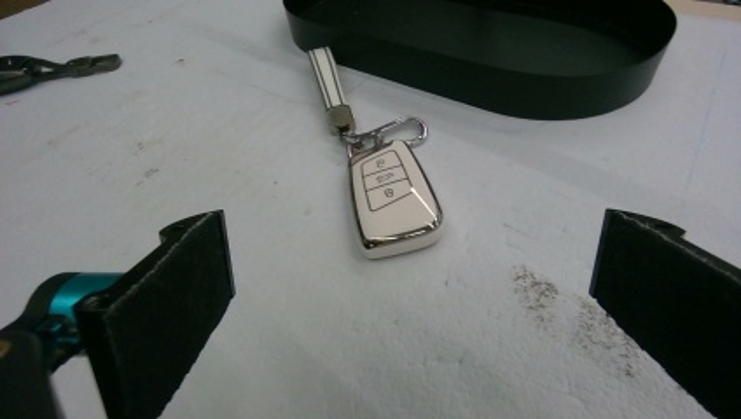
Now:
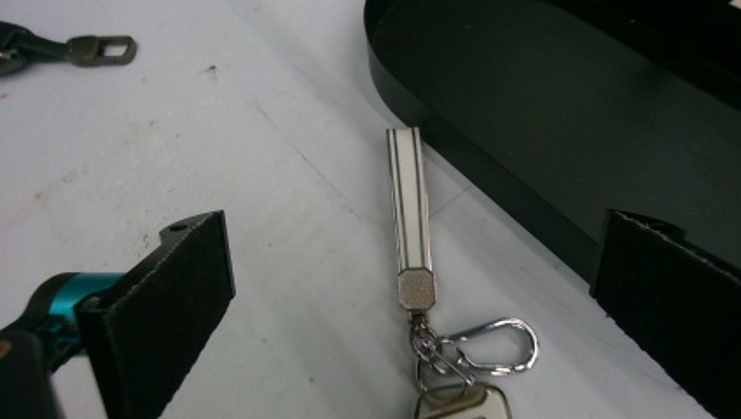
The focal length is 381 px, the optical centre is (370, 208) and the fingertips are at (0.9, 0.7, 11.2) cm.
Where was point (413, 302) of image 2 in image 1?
[339, 122]
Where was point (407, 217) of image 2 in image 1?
[328, 86]
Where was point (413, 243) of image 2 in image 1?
[334, 96]
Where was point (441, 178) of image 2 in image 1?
[350, 77]
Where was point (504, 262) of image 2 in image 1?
[398, 101]
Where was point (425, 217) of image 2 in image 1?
[340, 84]
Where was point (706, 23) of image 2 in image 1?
out of view
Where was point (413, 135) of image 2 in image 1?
[325, 50]
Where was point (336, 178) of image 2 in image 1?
[278, 90]
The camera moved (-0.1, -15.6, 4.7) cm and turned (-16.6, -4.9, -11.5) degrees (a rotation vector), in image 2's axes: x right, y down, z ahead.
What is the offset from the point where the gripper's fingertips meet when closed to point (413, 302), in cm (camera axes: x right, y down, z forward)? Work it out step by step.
Match in image 1: (339, 122)
Lens distortion: small
With the camera's turn undone = (339, 122) rotated by (16.6, 4.9, 11.5) degrees = (402, -7)
Shift in y = -7 - 302 = -309 px
Pixels from centre = -7 - 208 = -215 px
Depth = (focal length · move down - pixels from centre · move ahead) / shift = (381 · (-15.6) - (-215) · 4.7) / (-309) = (-5943.6 - (-1010.5)) / (-309) = -4933.1 / (-309) = 16.0 cm
Right of the camera = (x - centre x) · depth / focal length = (413 - 370) · 16.0 / 381 = 1.8 cm
Down from the camera = (y - centre y) · depth / focal length = (302 - 208) · 16.0 / 381 = 3.9 cm
From the fingertips = (right, down, depth) - fingertips = (1.8, 3.9, 16.0) - (0.9, 0.7, 11.2) = (0.9, 3.2, 4.8) cm
Would closing now pinch that exact spot? no
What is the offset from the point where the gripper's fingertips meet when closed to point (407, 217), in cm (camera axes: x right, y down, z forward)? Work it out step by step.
Match in image 1: (328, 86)
Lens distortion: small
With the camera's turn undone = (328, 86) rotated by (16.6, 4.9, 11.5) degrees = (398, -55)
Shift in y = -55 - 217 = -272 px
Pixels from centre = -55 - 208 = -263 px
Depth = (focal length · move down - pixels from centre · move ahead) / shift = (381 · (-15.6) - (-263) · 4.7) / (-272) = (-5943.6 - (-1236.1)) / (-272) = -4707.5 / (-272) = 17.3 cm
Right of the camera = (x - centre x) · depth / focal length = (407 - 370) · 17.3 / 381 = 1.7 cm
Down from the camera = (y - centre y) · depth / focal length = (217 - 208) · 17.3 / 381 = 0.4 cm
From the fingertips = (right, down, depth) - fingertips = (1.7, 0.4, 17.3) - (0.9, 0.7, 11.2) = (0.8, -0.3, 6.1) cm
Would closing now pinch that exact spot? no
